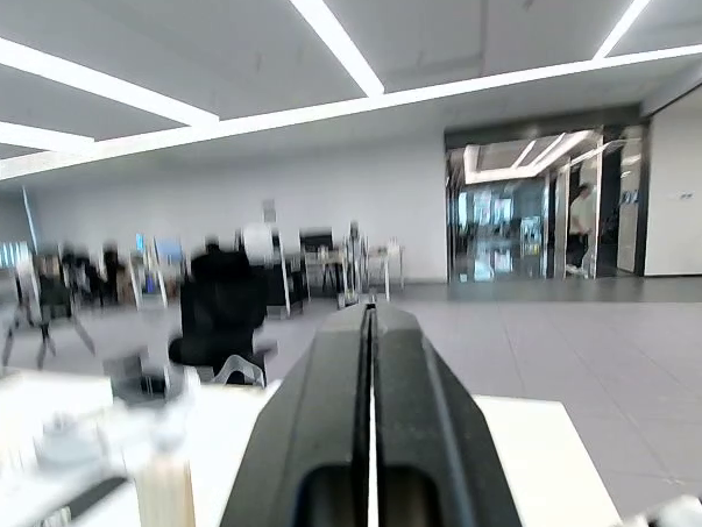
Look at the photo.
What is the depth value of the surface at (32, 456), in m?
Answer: Looks like 0.644 meters.
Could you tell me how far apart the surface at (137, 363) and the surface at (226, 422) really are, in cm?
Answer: roughly 30.8 centimeters
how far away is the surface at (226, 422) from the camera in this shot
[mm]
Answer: About 727 millimeters.
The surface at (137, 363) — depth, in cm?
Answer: It's 87.0 centimeters away.
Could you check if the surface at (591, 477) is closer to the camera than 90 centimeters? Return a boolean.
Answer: true
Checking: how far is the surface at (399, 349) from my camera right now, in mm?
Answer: Close to 70 millimeters.
